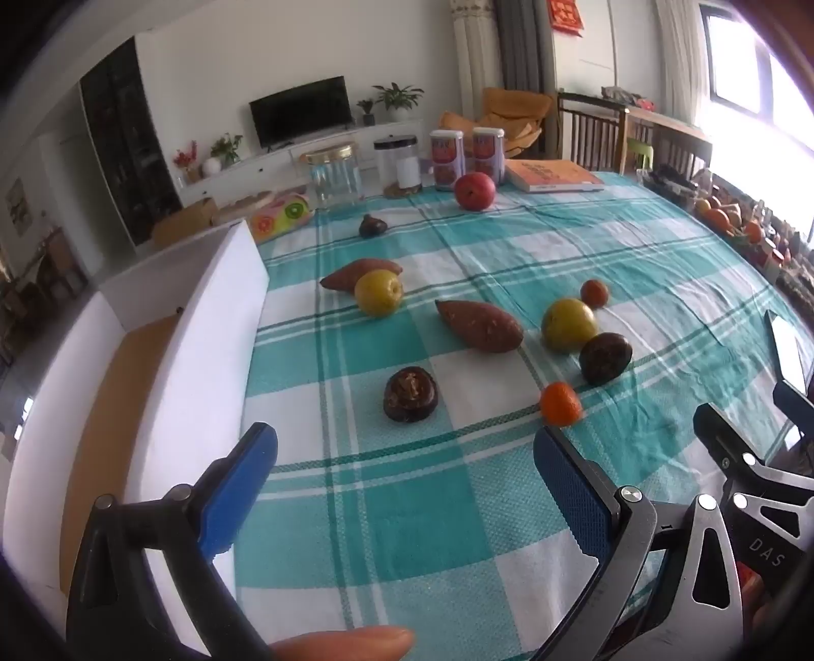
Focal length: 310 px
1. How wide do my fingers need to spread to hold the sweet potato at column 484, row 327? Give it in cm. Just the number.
3.9
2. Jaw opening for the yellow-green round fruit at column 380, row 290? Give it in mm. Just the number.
48
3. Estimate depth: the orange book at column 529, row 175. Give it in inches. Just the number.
20.9
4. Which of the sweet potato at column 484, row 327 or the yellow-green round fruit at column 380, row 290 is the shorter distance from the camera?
sweet potato
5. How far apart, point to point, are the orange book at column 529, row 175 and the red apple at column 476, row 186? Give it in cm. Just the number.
18.2
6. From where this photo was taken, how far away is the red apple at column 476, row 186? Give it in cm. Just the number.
44.5
